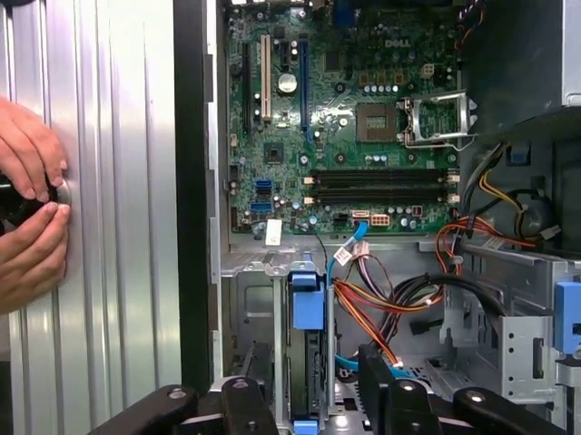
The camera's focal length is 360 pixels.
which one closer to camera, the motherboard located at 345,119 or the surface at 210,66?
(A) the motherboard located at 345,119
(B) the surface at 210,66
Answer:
B
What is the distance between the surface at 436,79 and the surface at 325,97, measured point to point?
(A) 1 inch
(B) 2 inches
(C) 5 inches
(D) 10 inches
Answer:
C
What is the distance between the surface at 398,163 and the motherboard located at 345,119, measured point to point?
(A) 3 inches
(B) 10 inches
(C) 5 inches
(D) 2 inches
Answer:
A
